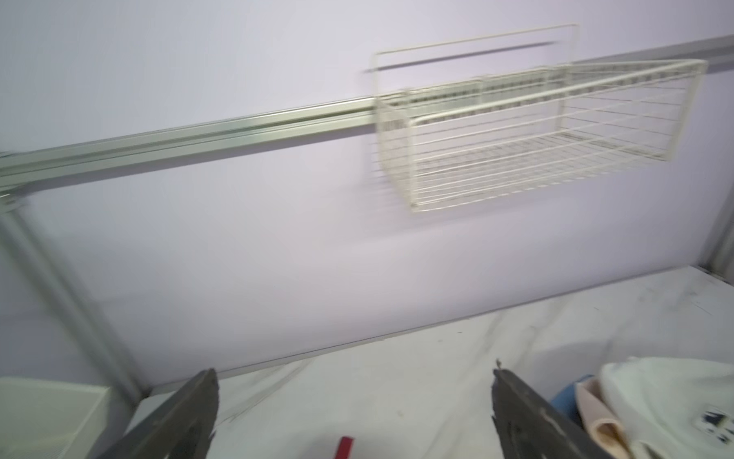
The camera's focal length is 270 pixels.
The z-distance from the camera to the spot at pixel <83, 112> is 31.3 centimeters.
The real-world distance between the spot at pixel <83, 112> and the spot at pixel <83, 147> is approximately 3.8 centimeters.
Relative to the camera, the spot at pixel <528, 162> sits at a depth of 43.7 centimeters.
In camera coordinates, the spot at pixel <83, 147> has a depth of 31.8 centimeters.
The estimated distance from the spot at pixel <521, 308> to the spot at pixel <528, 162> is 26.8 centimeters.
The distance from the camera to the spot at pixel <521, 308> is 54.3 centimeters.
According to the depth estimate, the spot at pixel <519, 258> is 53.2 centimeters from the camera.
